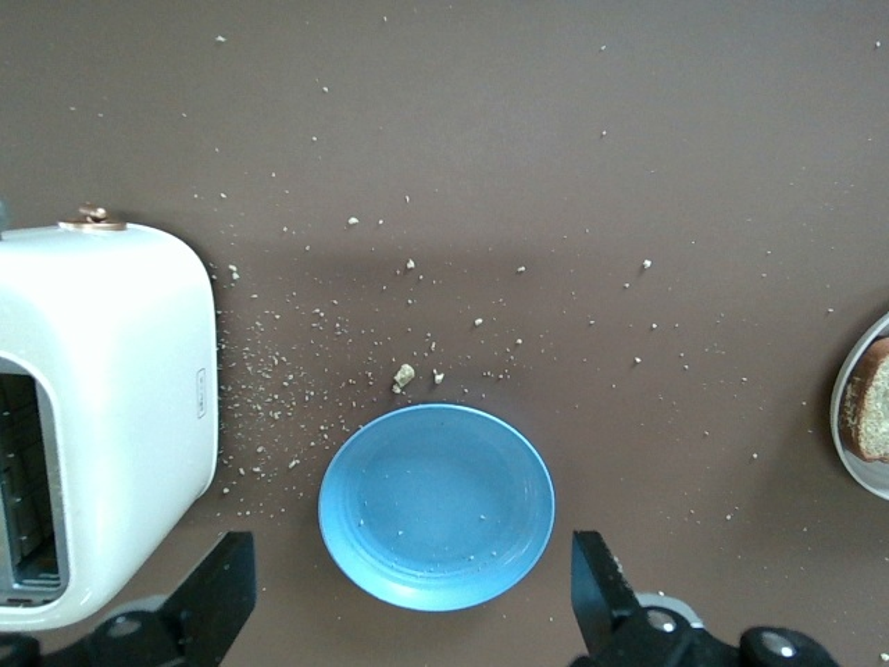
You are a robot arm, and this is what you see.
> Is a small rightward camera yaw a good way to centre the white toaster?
No
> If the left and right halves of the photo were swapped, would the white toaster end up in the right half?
Yes
